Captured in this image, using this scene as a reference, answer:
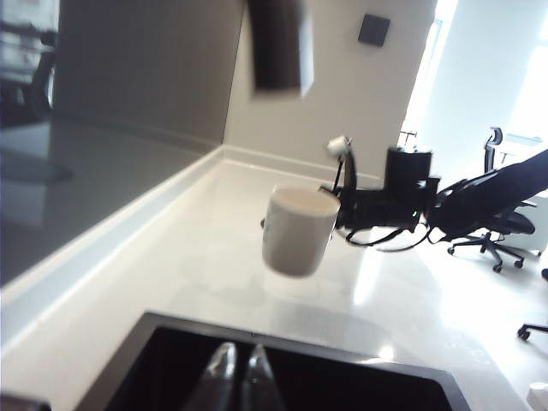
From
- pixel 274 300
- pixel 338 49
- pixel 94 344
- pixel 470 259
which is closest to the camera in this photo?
pixel 94 344

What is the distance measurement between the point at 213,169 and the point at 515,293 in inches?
96.00

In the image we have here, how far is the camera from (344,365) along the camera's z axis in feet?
1.541

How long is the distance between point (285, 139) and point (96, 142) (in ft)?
2.839

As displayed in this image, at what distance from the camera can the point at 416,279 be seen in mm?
755

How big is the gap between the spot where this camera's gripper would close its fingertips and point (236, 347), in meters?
0.397

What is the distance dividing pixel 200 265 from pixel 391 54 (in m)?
0.971

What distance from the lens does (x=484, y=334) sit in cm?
207.2

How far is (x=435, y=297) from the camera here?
69.5 centimetres

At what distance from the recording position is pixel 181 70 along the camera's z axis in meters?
0.805

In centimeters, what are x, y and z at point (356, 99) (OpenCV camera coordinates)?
(25.1, -35.6, 129.5)

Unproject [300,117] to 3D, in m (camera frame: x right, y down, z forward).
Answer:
(0.067, -0.302, 1.320)

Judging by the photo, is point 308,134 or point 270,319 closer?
point 270,319

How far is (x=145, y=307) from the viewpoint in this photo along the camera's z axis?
1.677ft

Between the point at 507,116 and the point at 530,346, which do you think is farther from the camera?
the point at 507,116

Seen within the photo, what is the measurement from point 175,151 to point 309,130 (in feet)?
1.913

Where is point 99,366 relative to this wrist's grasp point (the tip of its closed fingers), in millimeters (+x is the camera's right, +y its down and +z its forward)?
(-177, 127, 307)

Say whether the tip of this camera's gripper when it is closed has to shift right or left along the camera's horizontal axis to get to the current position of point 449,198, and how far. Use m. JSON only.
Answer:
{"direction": "right", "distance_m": 0.233}

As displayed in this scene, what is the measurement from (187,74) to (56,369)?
0.642m

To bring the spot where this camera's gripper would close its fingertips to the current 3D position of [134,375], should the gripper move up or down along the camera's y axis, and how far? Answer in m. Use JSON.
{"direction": "down", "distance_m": 0.136}

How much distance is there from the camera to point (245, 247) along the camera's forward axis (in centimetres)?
74.6

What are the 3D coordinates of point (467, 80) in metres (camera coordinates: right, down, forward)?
(1.676, -1.143, 3.527)

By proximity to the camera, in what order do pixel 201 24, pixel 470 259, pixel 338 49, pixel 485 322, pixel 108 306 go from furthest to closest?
pixel 470 259
pixel 485 322
pixel 338 49
pixel 201 24
pixel 108 306

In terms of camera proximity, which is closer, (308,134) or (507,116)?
(308,134)

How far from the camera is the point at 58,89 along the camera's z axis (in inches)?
17.04

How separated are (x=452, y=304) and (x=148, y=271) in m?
0.514

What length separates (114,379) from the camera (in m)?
0.380
